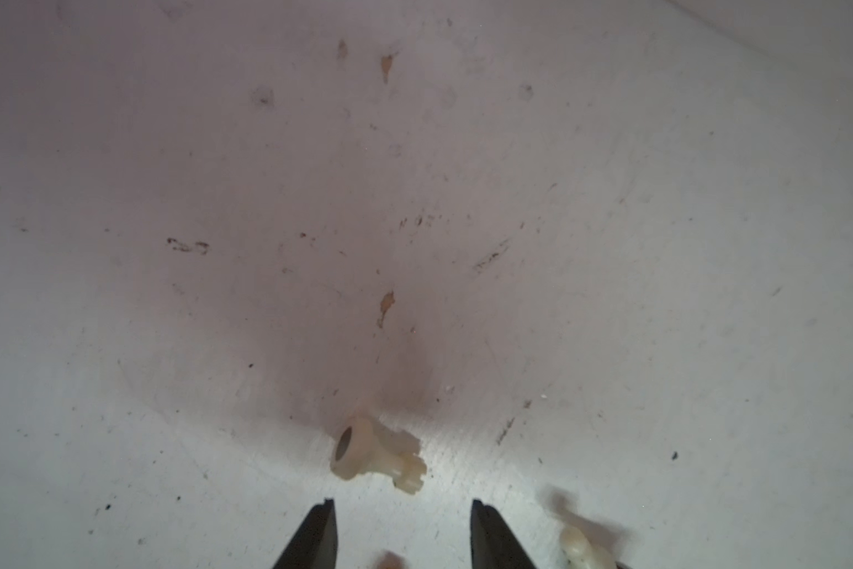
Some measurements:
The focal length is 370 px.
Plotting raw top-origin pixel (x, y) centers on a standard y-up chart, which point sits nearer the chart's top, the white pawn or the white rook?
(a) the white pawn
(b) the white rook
a
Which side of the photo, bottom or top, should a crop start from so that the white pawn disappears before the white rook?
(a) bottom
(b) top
a
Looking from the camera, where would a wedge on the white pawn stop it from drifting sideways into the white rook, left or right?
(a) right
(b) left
b
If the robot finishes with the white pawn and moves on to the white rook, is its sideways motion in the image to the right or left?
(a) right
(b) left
b
